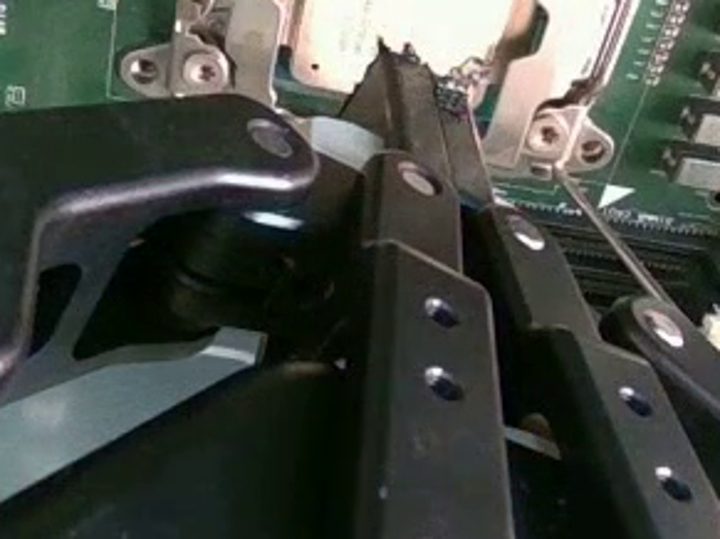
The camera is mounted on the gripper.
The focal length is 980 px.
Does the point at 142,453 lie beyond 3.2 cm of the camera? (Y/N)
Y
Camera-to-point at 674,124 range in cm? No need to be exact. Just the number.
20
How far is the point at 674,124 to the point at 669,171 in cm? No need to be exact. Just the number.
1
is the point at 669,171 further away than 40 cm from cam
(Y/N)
N
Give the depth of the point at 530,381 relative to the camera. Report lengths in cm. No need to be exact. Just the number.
10
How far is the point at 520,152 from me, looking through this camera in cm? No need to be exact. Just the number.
20
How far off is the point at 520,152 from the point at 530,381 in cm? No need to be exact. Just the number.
10
